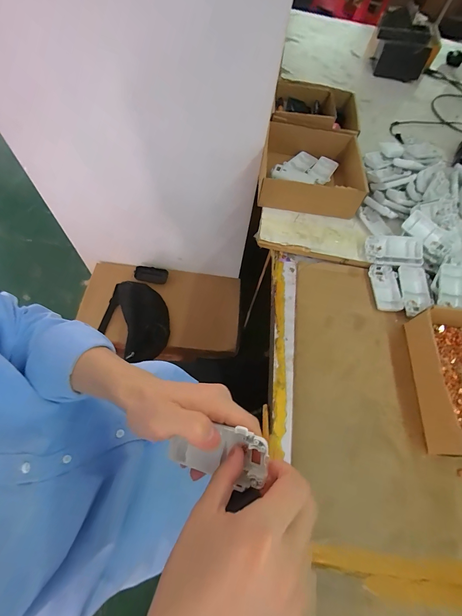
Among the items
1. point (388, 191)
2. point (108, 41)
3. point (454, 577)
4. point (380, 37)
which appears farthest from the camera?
point (380, 37)

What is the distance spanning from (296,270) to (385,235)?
179 mm

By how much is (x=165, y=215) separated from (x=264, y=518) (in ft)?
2.268

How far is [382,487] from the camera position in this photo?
1.198 feet

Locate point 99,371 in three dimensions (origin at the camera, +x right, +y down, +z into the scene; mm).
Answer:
(-136, 66, 286)

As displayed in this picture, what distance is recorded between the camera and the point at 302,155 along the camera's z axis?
2.058 ft

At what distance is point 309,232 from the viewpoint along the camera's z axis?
0.550m

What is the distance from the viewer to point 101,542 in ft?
1.072

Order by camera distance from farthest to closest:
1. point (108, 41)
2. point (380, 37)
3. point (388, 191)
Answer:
point (380, 37), point (388, 191), point (108, 41)

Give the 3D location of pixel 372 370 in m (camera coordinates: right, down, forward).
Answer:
(0.229, 0.100, 0.446)

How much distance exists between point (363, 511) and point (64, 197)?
0.867 meters

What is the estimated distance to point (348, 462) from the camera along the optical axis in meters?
0.379

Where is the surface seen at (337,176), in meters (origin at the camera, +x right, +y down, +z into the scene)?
(0.237, -0.294, 0.616)

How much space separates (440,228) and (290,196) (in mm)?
289

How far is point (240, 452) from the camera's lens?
236mm

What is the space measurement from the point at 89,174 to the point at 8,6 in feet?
0.894

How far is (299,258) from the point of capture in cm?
55.3

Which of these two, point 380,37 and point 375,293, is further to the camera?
point 380,37

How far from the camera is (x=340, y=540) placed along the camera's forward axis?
13.22 inches

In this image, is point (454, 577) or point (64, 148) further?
point (64, 148)

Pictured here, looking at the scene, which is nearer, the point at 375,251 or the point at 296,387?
the point at 296,387

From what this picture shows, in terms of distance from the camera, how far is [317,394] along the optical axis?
1.418 ft

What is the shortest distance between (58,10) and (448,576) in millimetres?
908
